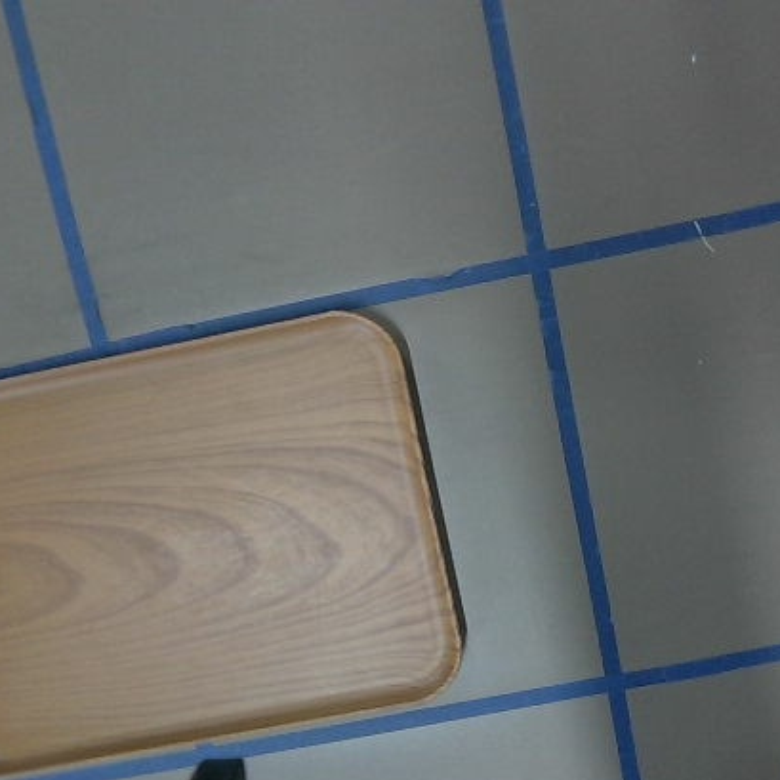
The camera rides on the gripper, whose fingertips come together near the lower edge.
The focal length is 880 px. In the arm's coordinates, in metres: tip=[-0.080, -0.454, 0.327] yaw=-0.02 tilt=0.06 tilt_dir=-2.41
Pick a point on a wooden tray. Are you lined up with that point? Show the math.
Wooden tray: at (172, 544)
Going straight down, the gripper lands at: (489, 478)
Error right in the image ≈ -0.178 m
Error up in the image ≈ -0.036 m
Image right, in the arm's axes = (cos(yaw), sin(yaw)) = (cos(-0.02), sin(-0.02)) = (1.000, -0.020)
Image up, in the arm's axes = (-sin(yaw), cos(yaw)) = (0.020, 1.000)
Move = error right × image right + error up × image up = -0.178 × (1.000, -0.020) + (-0.036) × (0.020, 1.000) = (-0.179, -0.032) m
Goal = tip + move = (-0.080, -0.454) + (-0.179, -0.032) = (-0.259, -0.486) m
Distance to move = √((-0.179)² + (-0.032)²) = 0.182 m
Lined up (within 0.02 m)? 0.182 ≥ 0.02, so no
